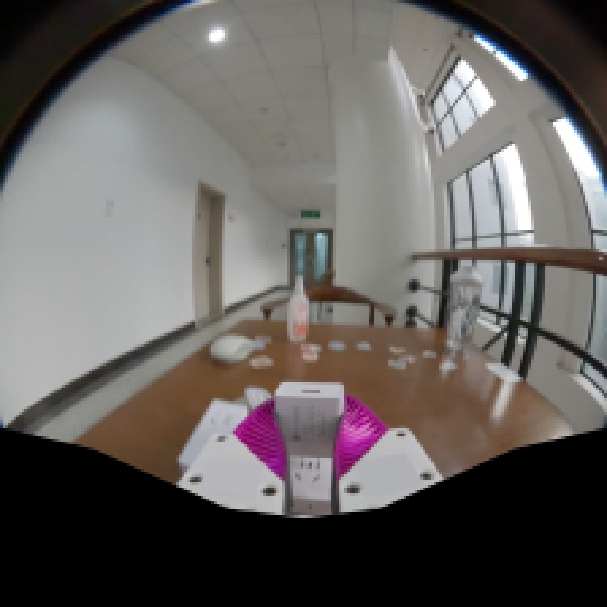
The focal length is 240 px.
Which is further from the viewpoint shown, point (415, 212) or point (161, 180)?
point (161, 180)

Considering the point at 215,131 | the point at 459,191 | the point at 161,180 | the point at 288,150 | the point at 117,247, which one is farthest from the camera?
the point at 459,191

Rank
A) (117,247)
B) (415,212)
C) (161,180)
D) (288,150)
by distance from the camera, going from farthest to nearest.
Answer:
(288,150)
(161,180)
(117,247)
(415,212)

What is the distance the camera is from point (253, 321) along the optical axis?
738 mm

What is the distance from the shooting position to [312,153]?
159.39 inches

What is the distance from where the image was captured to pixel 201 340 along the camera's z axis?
9.056 ft

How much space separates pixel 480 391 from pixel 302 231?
24.272 ft

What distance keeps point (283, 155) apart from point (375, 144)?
3.396 metres

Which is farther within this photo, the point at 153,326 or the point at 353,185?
the point at 153,326

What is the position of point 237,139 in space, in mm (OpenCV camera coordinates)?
(-1170, -2857, 3299)

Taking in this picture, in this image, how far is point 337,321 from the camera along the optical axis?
1.901 m

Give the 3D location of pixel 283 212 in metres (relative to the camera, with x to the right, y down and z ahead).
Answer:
(-0.677, -2.932, 7.334)

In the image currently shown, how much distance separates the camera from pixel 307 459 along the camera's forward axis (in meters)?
0.164

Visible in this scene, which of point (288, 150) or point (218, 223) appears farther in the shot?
point (288, 150)

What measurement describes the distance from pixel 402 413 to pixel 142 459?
12.64 inches

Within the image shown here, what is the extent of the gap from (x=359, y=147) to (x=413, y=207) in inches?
24.60

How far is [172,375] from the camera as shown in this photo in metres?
0.350

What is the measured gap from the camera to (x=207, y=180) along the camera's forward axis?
2995mm

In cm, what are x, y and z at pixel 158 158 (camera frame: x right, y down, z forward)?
(-159.6, -158.2, 184.5)

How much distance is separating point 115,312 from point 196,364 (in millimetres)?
1931

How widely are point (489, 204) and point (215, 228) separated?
5.573 m

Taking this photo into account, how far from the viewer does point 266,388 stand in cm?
34.5

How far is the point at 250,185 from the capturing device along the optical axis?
4.729 m
